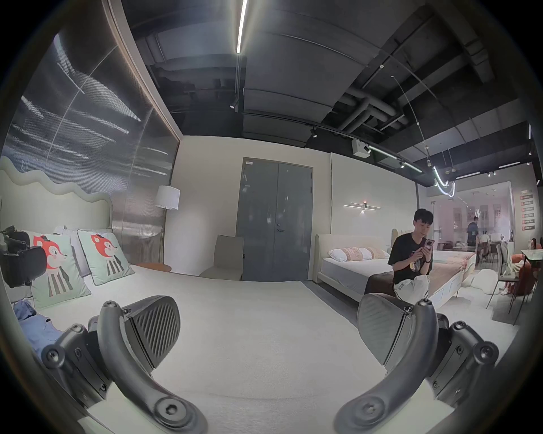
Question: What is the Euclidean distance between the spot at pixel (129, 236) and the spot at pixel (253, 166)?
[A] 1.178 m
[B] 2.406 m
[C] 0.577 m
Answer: B

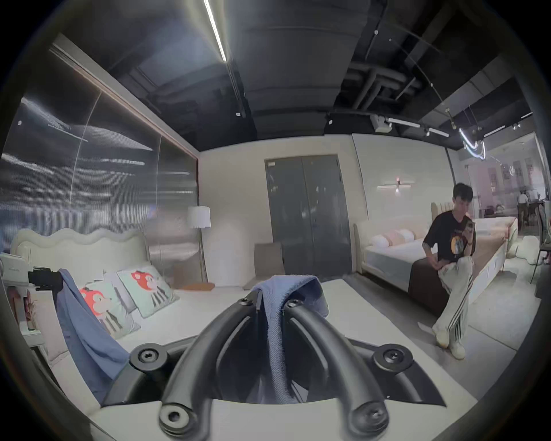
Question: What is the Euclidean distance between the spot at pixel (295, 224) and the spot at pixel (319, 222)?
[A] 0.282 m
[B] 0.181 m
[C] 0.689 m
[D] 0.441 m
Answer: D

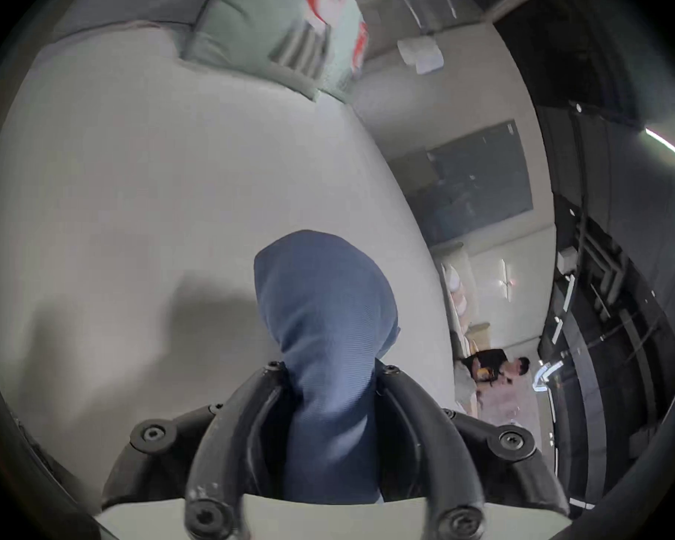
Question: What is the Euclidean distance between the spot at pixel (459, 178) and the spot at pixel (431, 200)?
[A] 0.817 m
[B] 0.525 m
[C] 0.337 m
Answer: B

